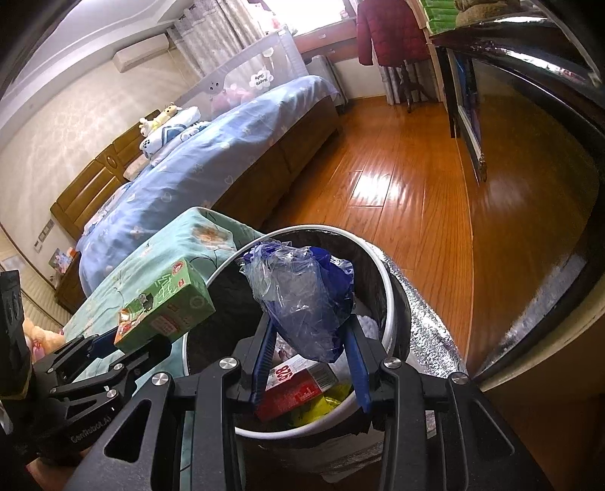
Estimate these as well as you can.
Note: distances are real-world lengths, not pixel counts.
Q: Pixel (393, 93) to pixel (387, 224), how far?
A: ~169 cm
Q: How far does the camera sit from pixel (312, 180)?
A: ~125 cm
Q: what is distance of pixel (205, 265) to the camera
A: ~29 cm
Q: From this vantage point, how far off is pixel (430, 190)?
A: ~87 cm
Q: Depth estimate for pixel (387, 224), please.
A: ~85 cm
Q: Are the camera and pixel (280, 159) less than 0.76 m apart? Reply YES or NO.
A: NO
